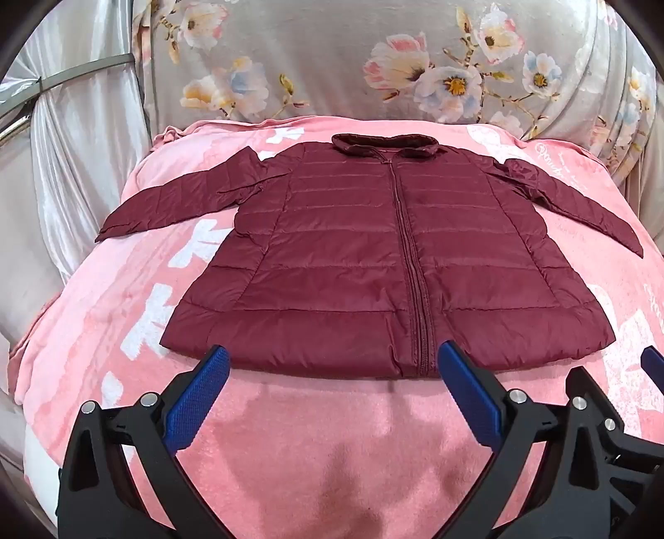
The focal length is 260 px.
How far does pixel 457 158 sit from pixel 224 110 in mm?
667

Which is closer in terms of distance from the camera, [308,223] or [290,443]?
[290,443]

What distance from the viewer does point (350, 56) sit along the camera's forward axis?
0.481 m

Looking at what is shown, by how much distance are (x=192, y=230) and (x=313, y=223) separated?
218mm

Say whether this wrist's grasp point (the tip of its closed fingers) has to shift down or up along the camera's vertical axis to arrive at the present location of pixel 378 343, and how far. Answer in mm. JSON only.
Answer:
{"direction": "down", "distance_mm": 23}

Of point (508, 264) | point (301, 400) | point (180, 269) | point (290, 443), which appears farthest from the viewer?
point (180, 269)

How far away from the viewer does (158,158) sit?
527 millimetres

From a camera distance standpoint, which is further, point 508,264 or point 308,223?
point 308,223

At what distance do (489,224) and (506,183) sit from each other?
17.1 cm

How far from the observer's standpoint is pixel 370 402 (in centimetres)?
18.7

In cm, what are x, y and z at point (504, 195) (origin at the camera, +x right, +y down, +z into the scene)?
(30.3, -13.0, 36.0)

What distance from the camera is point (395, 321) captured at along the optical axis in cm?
20.4

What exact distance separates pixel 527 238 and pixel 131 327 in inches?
21.46

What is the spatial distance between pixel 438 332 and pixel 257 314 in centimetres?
16.0

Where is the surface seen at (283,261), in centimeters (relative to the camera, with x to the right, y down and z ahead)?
(-5.5, -0.9, 28.7)

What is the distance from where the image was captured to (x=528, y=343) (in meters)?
0.169

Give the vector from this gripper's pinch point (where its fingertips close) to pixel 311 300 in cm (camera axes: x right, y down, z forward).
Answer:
(-1.8, -0.6, 10.5)

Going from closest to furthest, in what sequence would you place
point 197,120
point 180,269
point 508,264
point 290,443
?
point 290,443, point 508,264, point 180,269, point 197,120

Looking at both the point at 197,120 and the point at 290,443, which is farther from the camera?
the point at 197,120

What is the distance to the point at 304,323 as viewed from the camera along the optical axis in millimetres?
215

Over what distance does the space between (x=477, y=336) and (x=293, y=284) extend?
0.592 ft

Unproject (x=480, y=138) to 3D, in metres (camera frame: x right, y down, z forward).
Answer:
(0.424, -0.373, 0.568)

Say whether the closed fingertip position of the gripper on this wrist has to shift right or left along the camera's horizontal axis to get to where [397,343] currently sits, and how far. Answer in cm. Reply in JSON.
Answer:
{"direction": "right", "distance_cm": 5.2}

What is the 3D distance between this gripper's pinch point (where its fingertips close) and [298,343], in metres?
0.079

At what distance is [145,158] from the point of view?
56.3 centimetres

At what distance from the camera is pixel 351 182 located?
41.6cm

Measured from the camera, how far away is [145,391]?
19.4 centimetres
